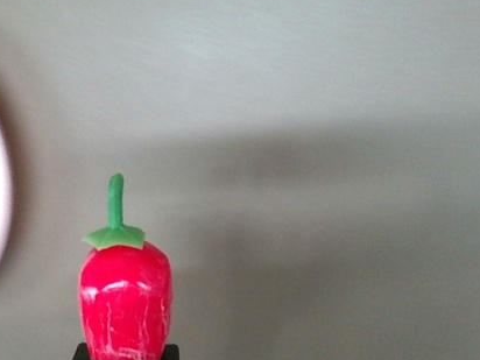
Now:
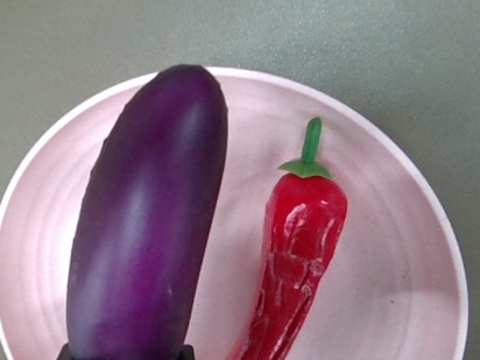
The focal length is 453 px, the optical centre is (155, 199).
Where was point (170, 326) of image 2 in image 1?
moved
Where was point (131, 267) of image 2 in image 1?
out of view
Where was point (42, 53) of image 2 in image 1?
out of view
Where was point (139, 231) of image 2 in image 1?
out of view
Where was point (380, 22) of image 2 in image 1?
[9, 7]
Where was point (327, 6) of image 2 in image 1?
out of view
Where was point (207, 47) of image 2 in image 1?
out of view
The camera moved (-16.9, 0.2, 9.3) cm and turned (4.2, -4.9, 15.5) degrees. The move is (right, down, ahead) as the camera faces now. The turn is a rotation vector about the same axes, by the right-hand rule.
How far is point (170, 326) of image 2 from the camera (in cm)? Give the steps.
Same point in image 1: it moved, so can't triangulate
Estimated depth ≈ 12.7 cm
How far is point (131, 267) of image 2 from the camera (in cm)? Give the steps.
Same point in image 1: out of view, so can't triangulate
Estimated depth ≈ 11.8 cm
